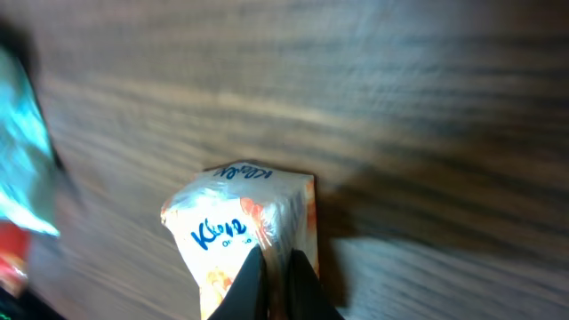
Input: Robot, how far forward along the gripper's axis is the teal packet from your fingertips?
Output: roughly 7.9 cm
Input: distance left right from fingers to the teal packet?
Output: 15.1 cm left
